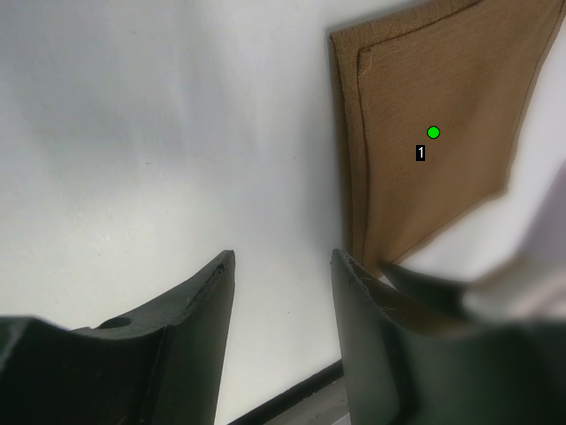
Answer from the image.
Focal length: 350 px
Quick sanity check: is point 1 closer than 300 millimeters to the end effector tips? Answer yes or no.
yes
